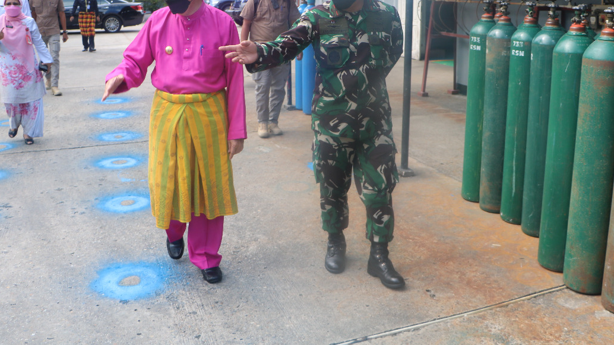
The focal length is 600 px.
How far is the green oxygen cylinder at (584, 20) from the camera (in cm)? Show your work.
Edge pixels: (583, 3), (591, 41)
Actual size ≈ 21.3 cm
Size in pixels = √((591 - 583)² + (41 - 3)²) = 39 px
Distance from the camera = focal length · actual size / size in pixels = 600 · 21.3 / 39 = 327.7 cm
